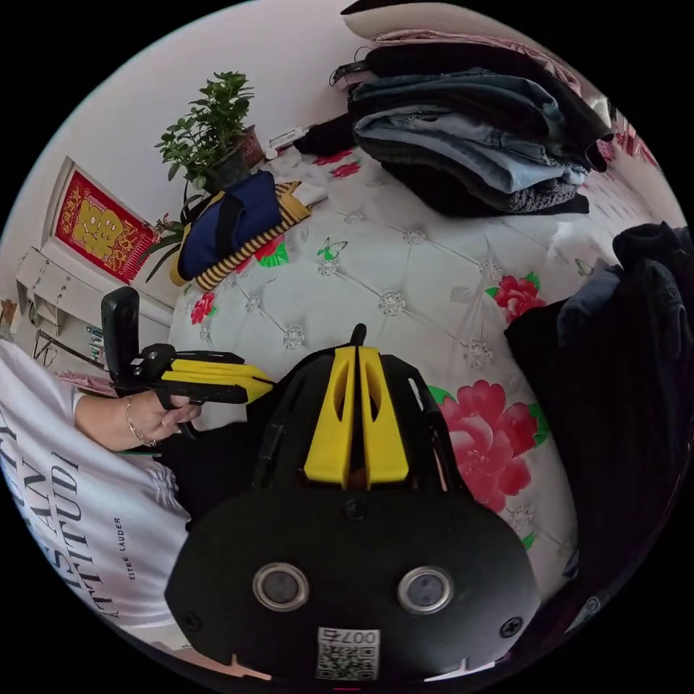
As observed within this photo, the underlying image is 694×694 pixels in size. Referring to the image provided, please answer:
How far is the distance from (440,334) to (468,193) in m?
0.20

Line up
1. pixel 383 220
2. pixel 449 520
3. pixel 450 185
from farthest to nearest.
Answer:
pixel 383 220
pixel 450 185
pixel 449 520

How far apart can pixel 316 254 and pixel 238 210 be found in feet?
0.65

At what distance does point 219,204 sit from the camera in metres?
0.33

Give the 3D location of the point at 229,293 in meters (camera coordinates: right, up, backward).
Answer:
(-0.234, 0.121, -0.355)

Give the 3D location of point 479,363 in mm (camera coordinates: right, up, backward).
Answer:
(143, -11, -190)

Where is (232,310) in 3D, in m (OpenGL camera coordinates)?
(-0.212, 0.080, -0.336)

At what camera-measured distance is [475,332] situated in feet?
0.66

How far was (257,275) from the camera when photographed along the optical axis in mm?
339

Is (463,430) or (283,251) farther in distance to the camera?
(283,251)

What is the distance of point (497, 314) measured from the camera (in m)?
0.20

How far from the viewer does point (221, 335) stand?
327 mm

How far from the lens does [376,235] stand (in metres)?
0.28

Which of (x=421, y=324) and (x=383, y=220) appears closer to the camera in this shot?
(x=421, y=324)

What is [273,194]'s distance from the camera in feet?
1.05

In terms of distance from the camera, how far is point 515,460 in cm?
14.7

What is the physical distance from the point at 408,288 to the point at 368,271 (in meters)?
0.06

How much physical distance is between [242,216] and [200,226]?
4.63 inches

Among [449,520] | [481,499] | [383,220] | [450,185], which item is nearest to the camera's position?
[449,520]

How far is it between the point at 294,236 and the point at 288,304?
0.16 meters

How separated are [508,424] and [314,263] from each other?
1.105 ft

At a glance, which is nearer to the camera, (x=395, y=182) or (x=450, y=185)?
(x=450, y=185)

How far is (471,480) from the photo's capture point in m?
0.16
